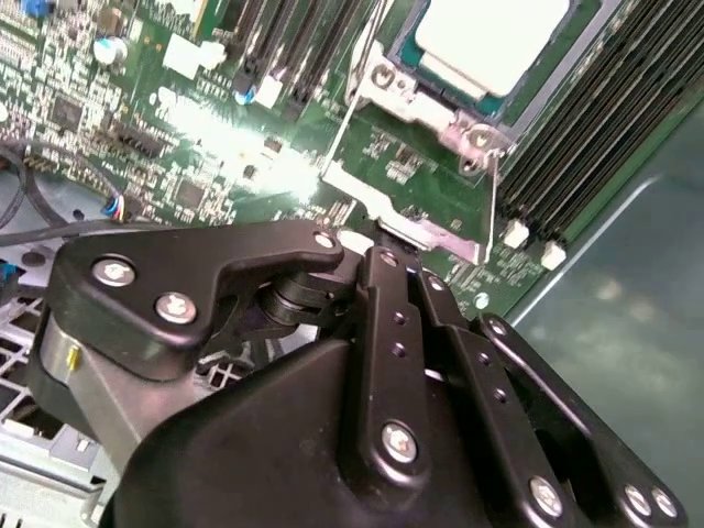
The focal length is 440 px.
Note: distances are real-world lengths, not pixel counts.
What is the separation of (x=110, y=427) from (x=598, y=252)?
19.0cm

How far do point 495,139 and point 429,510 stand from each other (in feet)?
0.495

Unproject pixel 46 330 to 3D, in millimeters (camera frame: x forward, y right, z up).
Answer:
(73, -51, -12)

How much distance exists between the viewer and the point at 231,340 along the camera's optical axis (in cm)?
9.8

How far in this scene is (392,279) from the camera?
0.112m

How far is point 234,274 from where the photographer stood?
0.292 ft

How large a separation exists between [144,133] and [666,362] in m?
0.212

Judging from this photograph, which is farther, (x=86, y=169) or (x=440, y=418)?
(x=86, y=169)

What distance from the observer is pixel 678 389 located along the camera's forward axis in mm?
130

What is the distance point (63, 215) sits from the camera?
0.718 feet

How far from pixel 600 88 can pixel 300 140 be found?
12.0 cm

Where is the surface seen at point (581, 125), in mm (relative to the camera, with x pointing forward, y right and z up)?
(174, 93, 55)

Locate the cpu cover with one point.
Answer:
[452,242]

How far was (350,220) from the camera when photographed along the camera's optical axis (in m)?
0.201

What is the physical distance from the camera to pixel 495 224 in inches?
7.54

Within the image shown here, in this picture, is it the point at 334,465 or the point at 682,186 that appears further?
the point at 682,186

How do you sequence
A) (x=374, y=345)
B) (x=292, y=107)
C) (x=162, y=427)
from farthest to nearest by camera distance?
(x=292, y=107), (x=374, y=345), (x=162, y=427)

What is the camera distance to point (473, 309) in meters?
0.221
